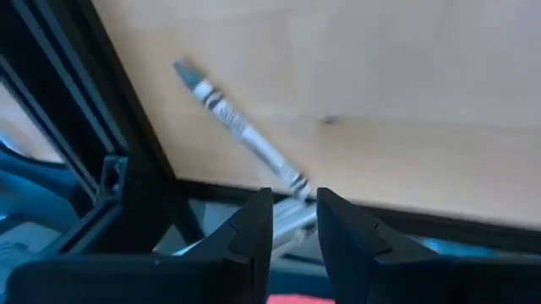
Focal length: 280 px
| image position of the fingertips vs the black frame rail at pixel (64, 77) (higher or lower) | Lower. |
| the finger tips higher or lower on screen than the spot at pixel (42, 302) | Higher. |
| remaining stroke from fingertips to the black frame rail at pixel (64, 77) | 6cm. |
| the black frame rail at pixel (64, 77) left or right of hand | Left. |
